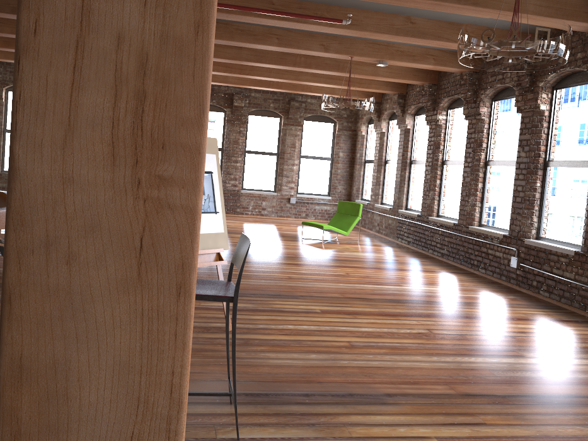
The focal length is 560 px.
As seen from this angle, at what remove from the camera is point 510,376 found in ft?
13.4

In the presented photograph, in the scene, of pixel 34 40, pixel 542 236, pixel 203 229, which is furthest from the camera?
pixel 542 236

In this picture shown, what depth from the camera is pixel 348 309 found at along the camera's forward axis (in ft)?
18.5

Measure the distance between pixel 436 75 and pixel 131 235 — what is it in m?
10.1

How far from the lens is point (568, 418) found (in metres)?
3.44

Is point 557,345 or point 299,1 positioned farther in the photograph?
point 299,1

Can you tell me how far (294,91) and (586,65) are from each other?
721cm

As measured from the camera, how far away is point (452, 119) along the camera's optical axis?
33.0 ft

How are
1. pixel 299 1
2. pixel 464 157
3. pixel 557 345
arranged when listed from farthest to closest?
pixel 464 157 → pixel 299 1 → pixel 557 345

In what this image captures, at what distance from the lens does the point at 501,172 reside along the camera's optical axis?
27.6 ft

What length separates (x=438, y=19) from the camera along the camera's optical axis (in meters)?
6.99

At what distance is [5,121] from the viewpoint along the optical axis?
1340cm

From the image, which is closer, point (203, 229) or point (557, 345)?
point (203, 229)

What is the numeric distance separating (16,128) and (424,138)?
10902 millimetres

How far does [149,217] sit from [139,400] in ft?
0.97

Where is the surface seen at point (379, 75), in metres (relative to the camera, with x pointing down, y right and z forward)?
(-2.60, 1.54, 9.97)

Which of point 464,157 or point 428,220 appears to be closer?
point 464,157

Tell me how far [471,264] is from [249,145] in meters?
7.55

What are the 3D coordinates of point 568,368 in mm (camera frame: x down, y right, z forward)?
(1140, 2123, 4404)

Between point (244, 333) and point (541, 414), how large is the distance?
2204mm

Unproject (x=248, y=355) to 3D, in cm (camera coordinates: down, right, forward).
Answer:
(97, -33, 405)

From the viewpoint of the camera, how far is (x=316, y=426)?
3.02 m

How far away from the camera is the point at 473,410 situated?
343 centimetres
